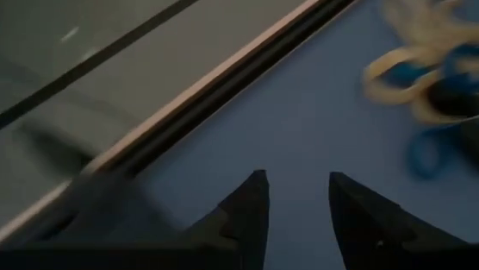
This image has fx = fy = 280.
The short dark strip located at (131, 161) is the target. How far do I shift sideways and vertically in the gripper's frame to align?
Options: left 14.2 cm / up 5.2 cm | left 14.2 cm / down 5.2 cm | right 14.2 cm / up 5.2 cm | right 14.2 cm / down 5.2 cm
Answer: left 14.2 cm / down 5.2 cm
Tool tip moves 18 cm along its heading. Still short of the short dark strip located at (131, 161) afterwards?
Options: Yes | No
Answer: No
